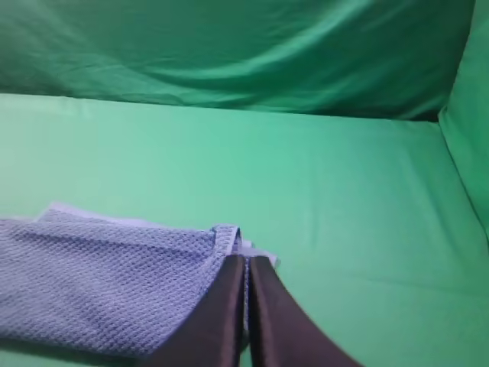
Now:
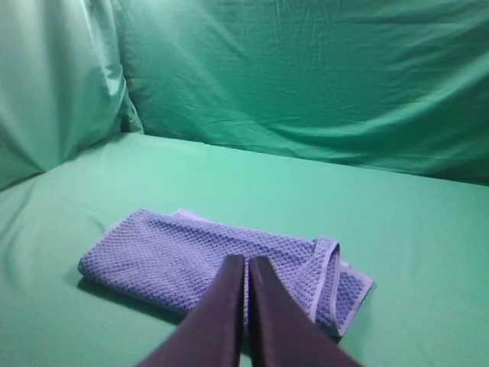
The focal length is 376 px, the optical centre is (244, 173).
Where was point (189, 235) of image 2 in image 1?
[69, 246]
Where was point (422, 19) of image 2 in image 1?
out of view
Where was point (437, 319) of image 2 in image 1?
[337, 287]
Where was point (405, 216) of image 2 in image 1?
[299, 169]
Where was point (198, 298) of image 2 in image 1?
[95, 330]
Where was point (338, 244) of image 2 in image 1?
[238, 229]
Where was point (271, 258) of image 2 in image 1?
[170, 259]
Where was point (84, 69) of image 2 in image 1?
out of view
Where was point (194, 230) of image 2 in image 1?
[74, 239]
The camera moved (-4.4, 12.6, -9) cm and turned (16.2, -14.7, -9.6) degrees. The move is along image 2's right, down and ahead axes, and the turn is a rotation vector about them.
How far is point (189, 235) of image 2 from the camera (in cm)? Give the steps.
In image 1: (69, 246)
Lens distortion: small
Corrected for the turn = (69, 246) rotated by (-16.2, 14.7, 9.6) degrees = (148, 330)
Parallax in y = 330 - 235 = 95 px
Pixels from centre = 330 - 173 = 157 px
Depth = (focal length × move down - pixels from centre × move ahead) / parallax = (376 × 12.6 - 157 × (-9)) / 95 = (4737.6 - (-1413)) / 95 = 6150.6 / 95 = 64.7 cm
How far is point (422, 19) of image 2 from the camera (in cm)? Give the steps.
In image 1: out of view, so can't triangulate
Depth ≈ 70.9 cm
